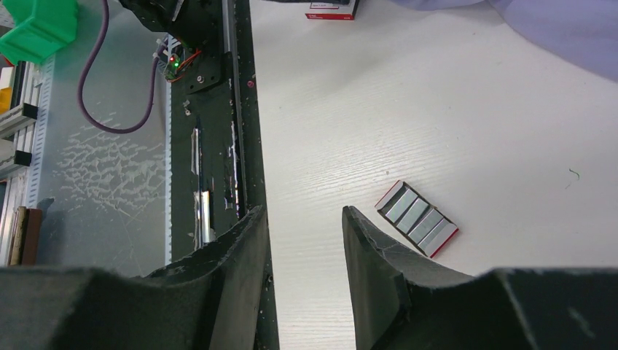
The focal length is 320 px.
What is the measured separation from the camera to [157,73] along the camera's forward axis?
53.2cm

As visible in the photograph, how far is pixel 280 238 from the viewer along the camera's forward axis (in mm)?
374

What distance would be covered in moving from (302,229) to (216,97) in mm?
237

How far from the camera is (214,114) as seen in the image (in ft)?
1.493

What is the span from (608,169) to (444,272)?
11.31 inches

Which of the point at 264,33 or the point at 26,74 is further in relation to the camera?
the point at 26,74

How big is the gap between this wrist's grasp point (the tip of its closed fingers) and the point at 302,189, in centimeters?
22.6

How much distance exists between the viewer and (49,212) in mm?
578

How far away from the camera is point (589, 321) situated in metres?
0.031

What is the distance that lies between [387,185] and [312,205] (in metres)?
0.089

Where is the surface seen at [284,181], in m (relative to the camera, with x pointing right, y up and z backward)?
(-0.028, -0.006, -0.388)

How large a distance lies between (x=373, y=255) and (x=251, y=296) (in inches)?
1.67

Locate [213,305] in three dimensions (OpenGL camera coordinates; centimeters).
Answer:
(-1.8, -2.5, -6.1)

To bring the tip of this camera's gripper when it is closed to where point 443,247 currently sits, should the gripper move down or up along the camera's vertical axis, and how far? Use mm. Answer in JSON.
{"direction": "down", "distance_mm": 52}

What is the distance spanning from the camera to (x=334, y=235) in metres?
0.348

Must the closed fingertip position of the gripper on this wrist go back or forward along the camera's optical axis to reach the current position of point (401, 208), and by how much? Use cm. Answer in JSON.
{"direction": "forward", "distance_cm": 16.5}

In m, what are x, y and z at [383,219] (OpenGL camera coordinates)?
(0.079, -0.045, -0.328)

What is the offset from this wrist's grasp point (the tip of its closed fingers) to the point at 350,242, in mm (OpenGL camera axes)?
(18, -8, 31)

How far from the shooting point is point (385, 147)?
0.344 m

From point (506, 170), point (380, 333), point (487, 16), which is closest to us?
point (380, 333)

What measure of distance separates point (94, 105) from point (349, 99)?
504mm

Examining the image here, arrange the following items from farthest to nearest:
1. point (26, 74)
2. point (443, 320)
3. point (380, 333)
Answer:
point (26, 74) → point (380, 333) → point (443, 320)

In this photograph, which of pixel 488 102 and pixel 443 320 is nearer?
pixel 443 320

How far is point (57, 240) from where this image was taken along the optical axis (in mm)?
548

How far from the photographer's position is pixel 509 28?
31.6 cm

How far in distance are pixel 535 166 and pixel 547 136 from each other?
30 mm

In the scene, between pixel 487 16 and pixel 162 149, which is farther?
pixel 162 149
